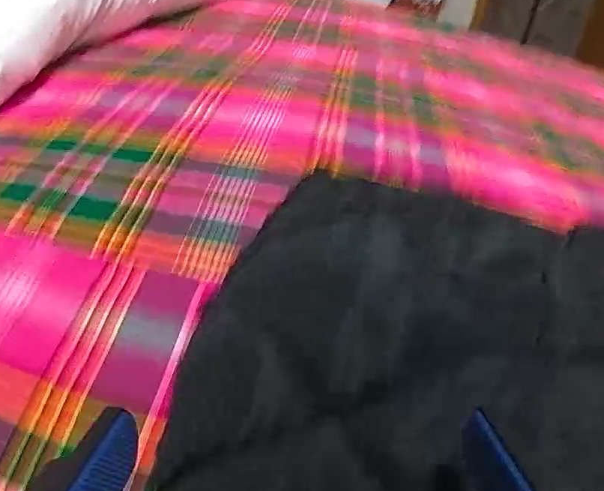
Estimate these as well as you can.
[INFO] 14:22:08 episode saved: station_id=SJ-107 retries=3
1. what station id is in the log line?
The station id is SJ-107.
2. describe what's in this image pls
A black piece of fabric lies on a bright pink, green and orange plaid cover, with something white at the upper left and two blue-and-black gripper tips at the bottom edge.
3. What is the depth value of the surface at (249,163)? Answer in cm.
roughly 38.8 cm
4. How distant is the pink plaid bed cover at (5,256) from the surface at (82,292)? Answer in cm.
roughly 7.3 cm
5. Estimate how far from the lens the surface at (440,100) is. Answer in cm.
roughly 58.8 cm
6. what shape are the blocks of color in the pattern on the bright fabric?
Rectangles and thin stripes
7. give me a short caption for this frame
Black fabric on a colorful plaid cover
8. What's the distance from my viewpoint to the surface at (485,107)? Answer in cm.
roughly 60.3 cm
